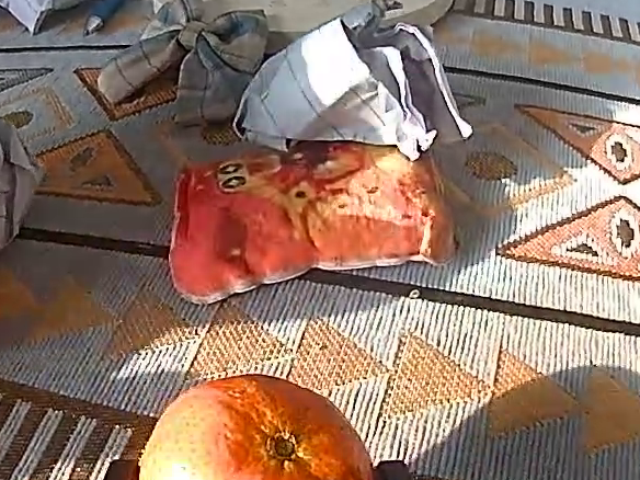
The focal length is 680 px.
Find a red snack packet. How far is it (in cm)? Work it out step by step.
Pixel: (256, 219)
Opposite edges: (172, 237), (441, 190)
Size in the image = √((441 - 172)² + (237 - 190)²) = 273 px
Real size ≈ 8.0 cm
Depth = focal length × real size / size in the image = 680 × 8.0 / 273 = 19.9 cm
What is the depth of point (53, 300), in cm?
20.6
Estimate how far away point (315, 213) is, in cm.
19.1
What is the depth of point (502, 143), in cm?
23.4
